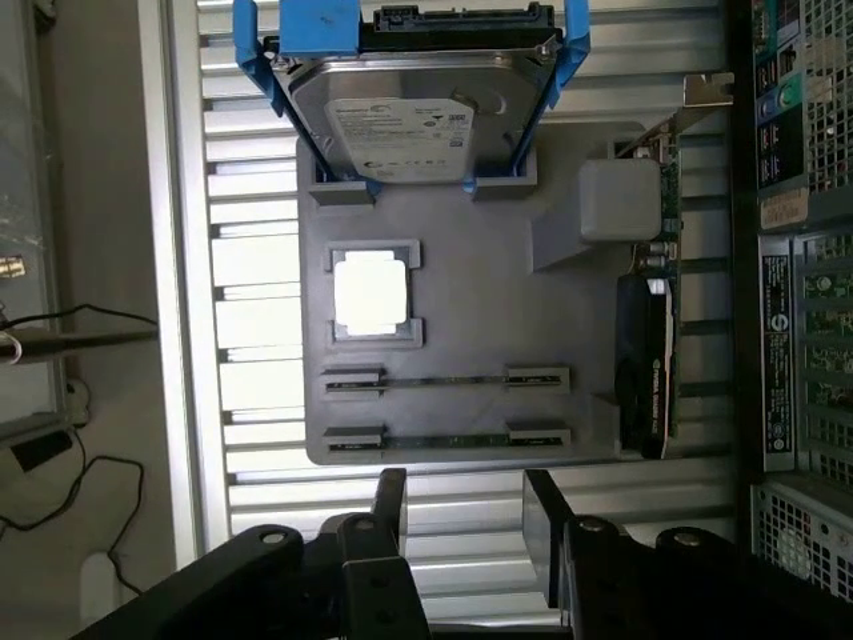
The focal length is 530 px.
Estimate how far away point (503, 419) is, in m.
0.325
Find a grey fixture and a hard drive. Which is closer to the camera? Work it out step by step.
Grey fixture: pixel (535, 335), depth ≈ 32.3 cm
Hard drive: pixel (407, 120), depth ≈ 22.3 cm
Depths: 22.3 < 32.3
Closer: hard drive
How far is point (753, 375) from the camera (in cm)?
31.5
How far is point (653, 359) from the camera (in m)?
0.253
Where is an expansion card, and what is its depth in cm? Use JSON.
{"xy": [647, 388], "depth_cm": 25.7}
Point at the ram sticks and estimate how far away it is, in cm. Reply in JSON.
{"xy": [448, 380], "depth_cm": 32.5}
